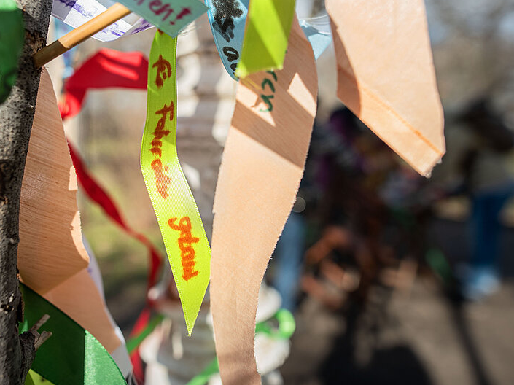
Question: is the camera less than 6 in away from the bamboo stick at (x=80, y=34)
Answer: No.

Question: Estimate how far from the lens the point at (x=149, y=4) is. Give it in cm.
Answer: The point at (x=149, y=4) is at a depth of 26.6 cm.

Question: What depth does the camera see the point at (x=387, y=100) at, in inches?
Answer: The point at (x=387, y=100) has a depth from the camera of 11.4 in.

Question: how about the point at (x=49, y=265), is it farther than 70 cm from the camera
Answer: No.

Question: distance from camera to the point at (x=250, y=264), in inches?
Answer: Along the camera's viewing axis, the point at (x=250, y=264) is 12.0 in out.

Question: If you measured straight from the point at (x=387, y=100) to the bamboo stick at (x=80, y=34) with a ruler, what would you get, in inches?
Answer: The vector from the point at (x=387, y=100) to the bamboo stick at (x=80, y=34) has a length of 7.4 in.

